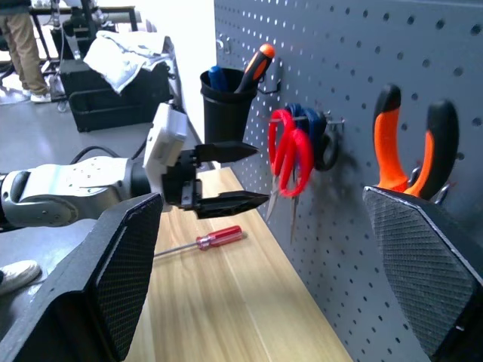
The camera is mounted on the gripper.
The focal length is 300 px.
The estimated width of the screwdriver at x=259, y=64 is 2.5 cm.
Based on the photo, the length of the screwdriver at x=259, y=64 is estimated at 6.9 cm.
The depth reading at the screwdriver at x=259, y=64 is 38.7 cm.
